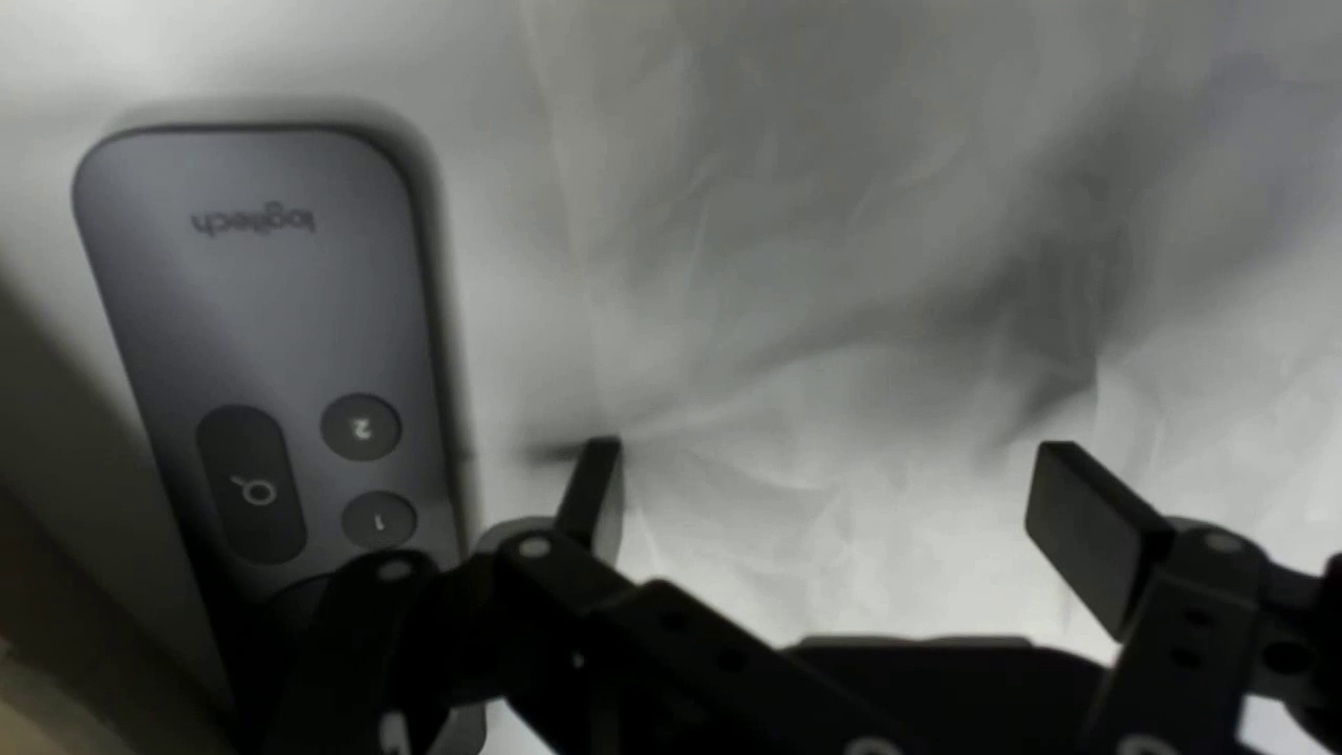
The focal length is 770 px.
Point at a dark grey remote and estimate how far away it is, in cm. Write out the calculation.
Pixel: (274, 315)
Opposite edges: (153, 449), (441, 367)
Size in pixels = √((441 − 153)² + (449 − 367)²) = 299 px
Actual size ≈ 4.8 cm
Distance from the camera = focal length × actual size / size in pixels = 770 × 4.8 / 299 = 12.4 cm
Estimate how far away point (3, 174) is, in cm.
11.2
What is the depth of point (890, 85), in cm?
13.6
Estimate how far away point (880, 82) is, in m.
0.136
